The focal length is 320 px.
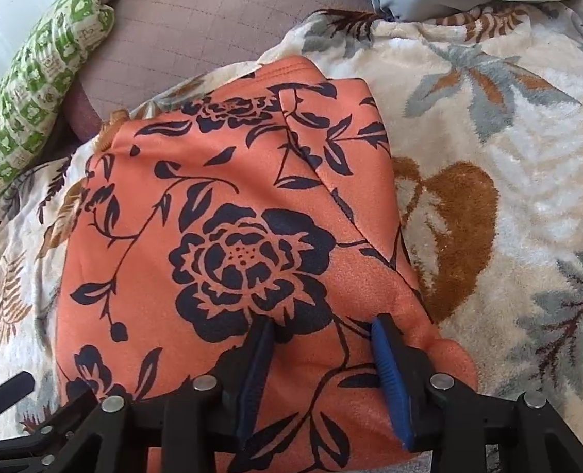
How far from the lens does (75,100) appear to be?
397 mm

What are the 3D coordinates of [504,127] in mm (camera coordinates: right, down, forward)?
(151, -79, 181)

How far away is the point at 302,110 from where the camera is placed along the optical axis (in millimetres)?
183

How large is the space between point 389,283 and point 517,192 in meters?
0.112

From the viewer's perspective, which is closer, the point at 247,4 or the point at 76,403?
the point at 76,403

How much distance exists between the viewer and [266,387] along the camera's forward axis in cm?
10.9

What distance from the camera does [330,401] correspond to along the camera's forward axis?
4.11 inches

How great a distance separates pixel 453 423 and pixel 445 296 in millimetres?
99

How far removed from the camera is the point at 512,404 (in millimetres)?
62

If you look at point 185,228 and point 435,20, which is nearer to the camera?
point 185,228

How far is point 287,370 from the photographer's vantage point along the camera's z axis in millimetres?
112

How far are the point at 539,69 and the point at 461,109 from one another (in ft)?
0.363

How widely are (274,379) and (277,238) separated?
2.35 inches

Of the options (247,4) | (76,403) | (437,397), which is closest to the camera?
(437,397)

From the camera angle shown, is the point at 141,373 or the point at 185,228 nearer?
the point at 141,373

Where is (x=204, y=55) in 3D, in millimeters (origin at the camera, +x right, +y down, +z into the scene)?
(-125, -250, 380)

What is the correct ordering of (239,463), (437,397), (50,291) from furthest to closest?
(50,291) > (239,463) > (437,397)

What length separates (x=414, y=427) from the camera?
0.200 feet

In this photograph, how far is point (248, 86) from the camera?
22.3 centimetres

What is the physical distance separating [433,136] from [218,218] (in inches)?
6.15

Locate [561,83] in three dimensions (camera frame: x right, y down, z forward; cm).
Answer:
(23.0, -13.6, 17.6)

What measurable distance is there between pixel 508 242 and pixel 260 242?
0.132 meters

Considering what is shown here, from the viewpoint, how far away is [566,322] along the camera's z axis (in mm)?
110
